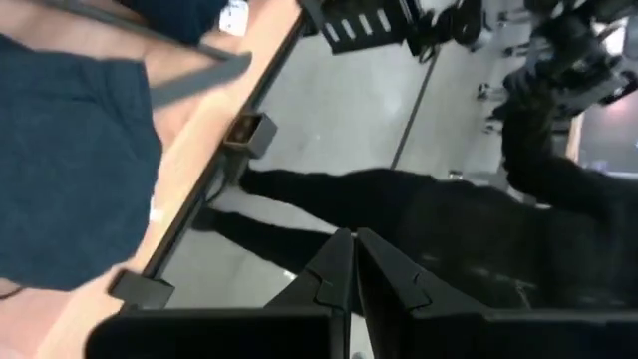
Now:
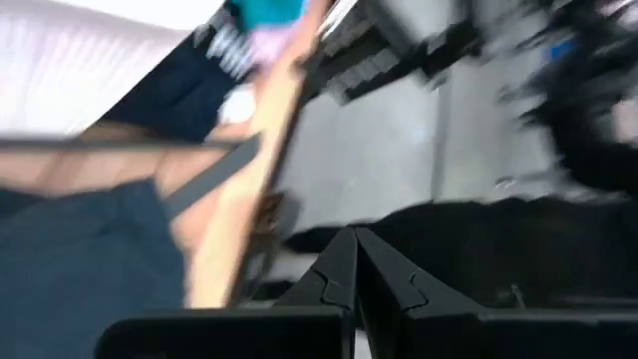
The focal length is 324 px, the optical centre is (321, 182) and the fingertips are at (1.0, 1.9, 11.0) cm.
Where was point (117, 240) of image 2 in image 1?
[96, 112]
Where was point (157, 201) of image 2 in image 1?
[146, 86]
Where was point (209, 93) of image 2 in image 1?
out of view
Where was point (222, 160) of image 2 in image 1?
[210, 67]
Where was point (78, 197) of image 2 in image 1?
[66, 58]
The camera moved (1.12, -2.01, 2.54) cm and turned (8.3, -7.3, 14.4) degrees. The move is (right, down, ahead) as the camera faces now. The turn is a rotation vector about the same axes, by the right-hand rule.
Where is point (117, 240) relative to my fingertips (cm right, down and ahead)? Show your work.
Match in image 1: (96, 112)
Lens distortion: small
Corrected for the turn = (96, 112) rotated by (-8.3, 7.3, -14.4) degrees = (150, 211)
Shift in x = 150 - 117 = 33 px
Pixels from centre = 150 - 321 = -171 px
Depth = (focal length * move right - pixels from centre * move ahead) / shift = (324 * 1.12 - (-171) * 2.54) / 33 = (362.88 - (-434.34)) / 33 = 797.22 / 33 = 24.2 cm
Right of the camera: about -15.5 cm
Down from the camera: about 4.4 cm
From the fingertips = (right, down, depth) - fingertips = (-15.5, 4.4, 24.2) - (1.0, 1.9, 11.0) = (-16.5, 2.5, 13.2) cm
Between the fingers? no
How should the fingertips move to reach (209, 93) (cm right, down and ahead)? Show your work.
Match in image 1: out of view, so can't triangulate
Depth: about 31.2 cm
Right of the camera = (x - centre x) * depth / focal length = (209 - 321) * 31.2 / 324 = -10.8 cm
Down from the camera = (y - centre y) * depth / focal length = (93 - 182) * 31.2 / 324 = -8.6 cm
From the fingertips = (right, down, depth) - fingertips = (-10.8, -8.6, 31.2) - (1.0, 1.9, 11.0) = (-11.8, -10.5, 20.2) cm
Between the fingers? no
